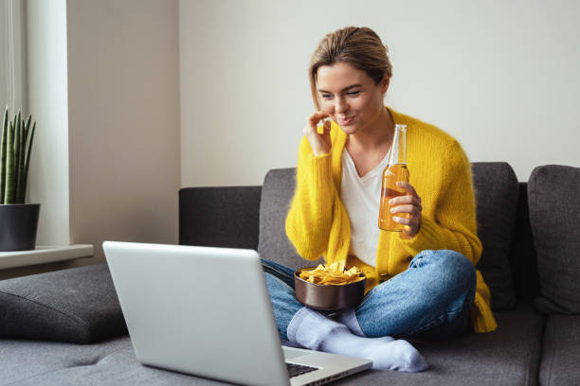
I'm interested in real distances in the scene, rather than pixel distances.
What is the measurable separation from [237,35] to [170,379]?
168cm

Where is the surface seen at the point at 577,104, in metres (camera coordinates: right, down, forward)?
(0.92, -0.28, 1.84)

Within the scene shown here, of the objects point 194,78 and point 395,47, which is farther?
point 194,78

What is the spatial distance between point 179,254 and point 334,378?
35cm

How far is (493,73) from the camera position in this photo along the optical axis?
1.96m

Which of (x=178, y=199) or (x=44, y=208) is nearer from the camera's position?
(x=44, y=208)

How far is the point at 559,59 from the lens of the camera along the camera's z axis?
73.3 inches

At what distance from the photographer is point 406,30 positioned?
81.8 inches

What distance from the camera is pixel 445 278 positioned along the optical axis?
1.18 m

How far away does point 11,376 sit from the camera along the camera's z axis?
109 cm

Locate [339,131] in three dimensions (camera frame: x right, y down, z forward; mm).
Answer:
(146, -182, 1699)

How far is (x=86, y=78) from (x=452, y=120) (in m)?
1.30

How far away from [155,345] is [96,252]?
1148 millimetres

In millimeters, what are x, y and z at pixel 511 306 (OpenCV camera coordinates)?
(628, 322, 1644)

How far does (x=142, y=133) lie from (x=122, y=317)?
1.08 m

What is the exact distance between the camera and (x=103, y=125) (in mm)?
2135

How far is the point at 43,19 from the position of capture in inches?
78.5

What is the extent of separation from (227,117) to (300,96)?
1.15ft

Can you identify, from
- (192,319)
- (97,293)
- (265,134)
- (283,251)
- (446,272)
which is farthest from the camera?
(265,134)

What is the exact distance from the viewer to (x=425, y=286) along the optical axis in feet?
3.92

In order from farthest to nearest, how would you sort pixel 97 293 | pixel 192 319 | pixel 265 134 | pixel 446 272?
pixel 265 134 → pixel 97 293 → pixel 446 272 → pixel 192 319

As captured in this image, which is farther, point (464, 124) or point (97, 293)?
point (464, 124)

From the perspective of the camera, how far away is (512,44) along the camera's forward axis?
1.93m
